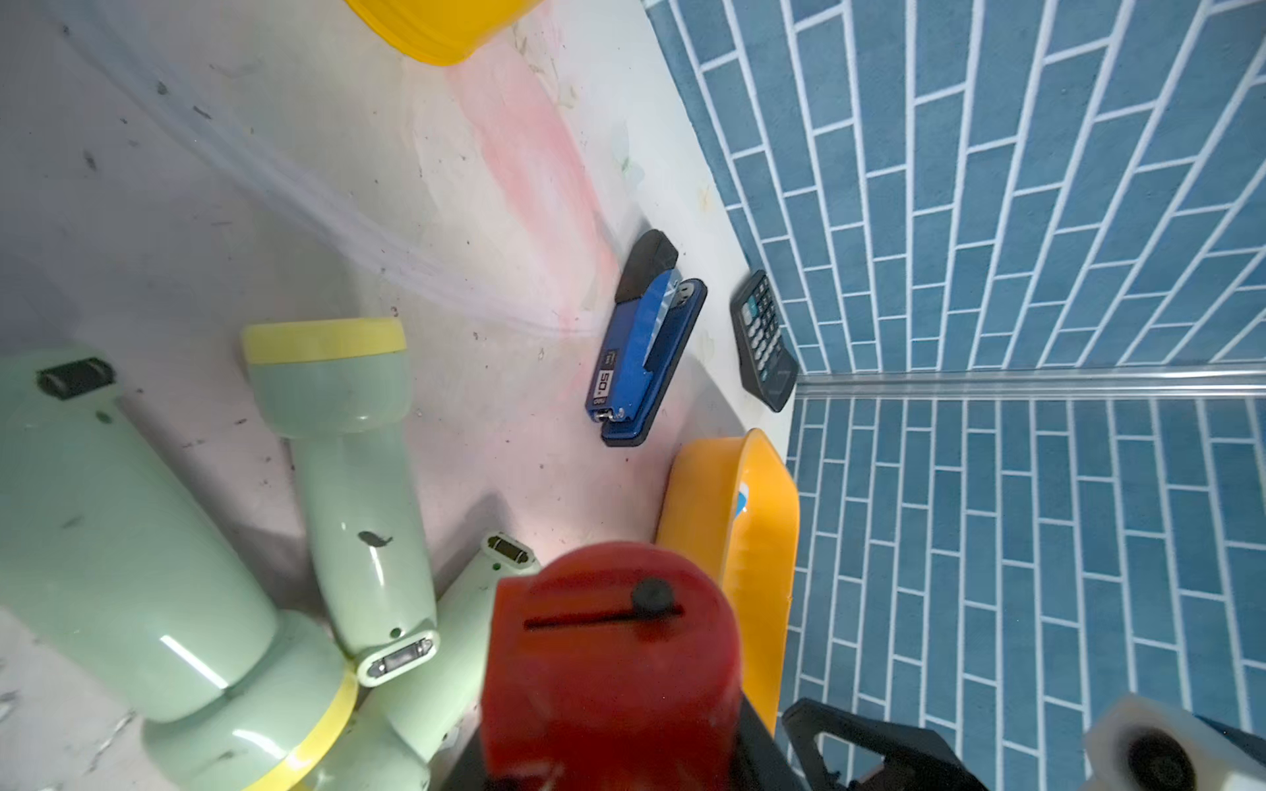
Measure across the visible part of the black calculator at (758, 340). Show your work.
True size ≈ 15.3 cm
Opposite edges: (740, 287), (782, 407)
Size in the image = √((782 - 740)² + (407 - 287)²) = 127 px
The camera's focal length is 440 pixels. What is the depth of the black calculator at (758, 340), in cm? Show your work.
Depth = focal length × true size / size in the image = 440 × 15.3 / 127 = 53.0 cm
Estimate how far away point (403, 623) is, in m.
0.16
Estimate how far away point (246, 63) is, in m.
0.14
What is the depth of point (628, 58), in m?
0.32
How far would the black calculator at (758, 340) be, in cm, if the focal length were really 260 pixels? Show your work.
Depth = focal length × true size / size in the image = 260 × 15.3 / 127 = 31.3 cm
